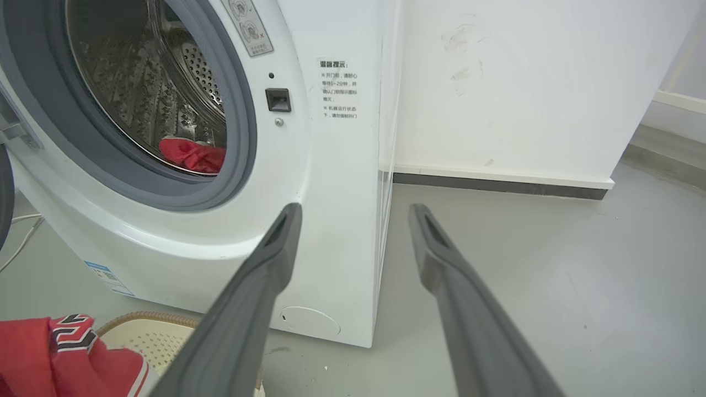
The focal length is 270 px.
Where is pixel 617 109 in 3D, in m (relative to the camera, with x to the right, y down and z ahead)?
(0.695, -0.224, 0.686)

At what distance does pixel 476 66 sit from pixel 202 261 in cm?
77.6

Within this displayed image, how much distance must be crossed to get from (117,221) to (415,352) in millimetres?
580

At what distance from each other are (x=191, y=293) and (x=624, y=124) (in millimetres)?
1119

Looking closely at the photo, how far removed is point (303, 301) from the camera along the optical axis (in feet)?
1.474

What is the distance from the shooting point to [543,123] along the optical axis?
75.2cm

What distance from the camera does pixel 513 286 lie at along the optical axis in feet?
2.057

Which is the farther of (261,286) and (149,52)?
(149,52)

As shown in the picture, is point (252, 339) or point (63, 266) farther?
point (63, 266)

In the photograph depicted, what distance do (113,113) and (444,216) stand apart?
0.805 m

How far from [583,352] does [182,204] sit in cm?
75.5

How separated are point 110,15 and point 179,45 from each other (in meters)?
0.216

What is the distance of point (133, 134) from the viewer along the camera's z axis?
466 mm

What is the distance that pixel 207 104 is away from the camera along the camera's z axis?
726 mm

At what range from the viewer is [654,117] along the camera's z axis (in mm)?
1101

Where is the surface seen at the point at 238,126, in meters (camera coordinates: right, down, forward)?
(-0.120, -0.073, 0.289)

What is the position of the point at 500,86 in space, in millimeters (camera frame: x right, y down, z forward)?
(401, -293, 726)

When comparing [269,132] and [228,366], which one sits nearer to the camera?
[228,366]

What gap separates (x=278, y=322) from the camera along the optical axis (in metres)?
0.515

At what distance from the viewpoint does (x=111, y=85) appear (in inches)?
18.82

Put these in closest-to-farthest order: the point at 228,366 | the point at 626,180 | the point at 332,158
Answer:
the point at 228,366
the point at 332,158
the point at 626,180

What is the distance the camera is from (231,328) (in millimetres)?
64

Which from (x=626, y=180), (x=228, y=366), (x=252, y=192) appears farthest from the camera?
(x=626, y=180)
